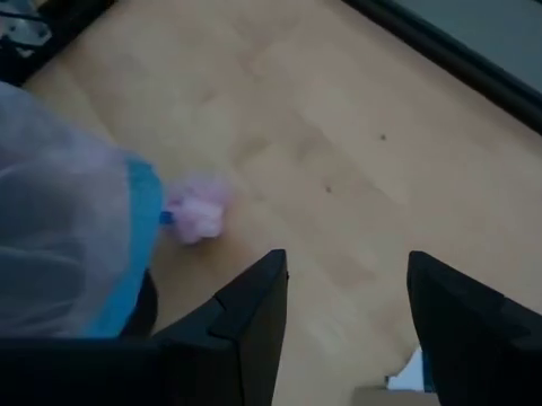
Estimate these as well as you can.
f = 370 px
The z-distance from the camera to the spot at (x=525, y=270) is 0.275 m.
Seen from the camera, of the spot at (x=226, y=299) and the spot at (x=347, y=142) the further one is the spot at (x=347, y=142).
For the spot at (x=419, y=332) versus the spot at (x=188, y=115), the deeper object is the spot at (x=188, y=115).
